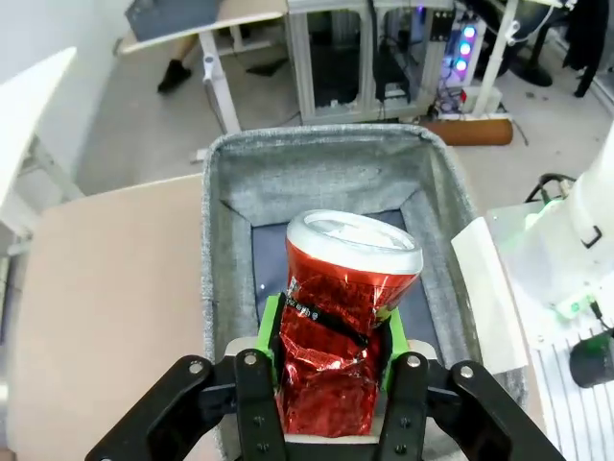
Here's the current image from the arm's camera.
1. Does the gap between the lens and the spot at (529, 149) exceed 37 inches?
Yep
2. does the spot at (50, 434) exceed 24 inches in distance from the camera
Nope
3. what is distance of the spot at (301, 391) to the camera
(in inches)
Roughly 4.9 inches
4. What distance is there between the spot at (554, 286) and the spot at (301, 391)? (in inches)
Roughly 17.7 inches
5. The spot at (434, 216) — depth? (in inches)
Roughly 13.0 inches
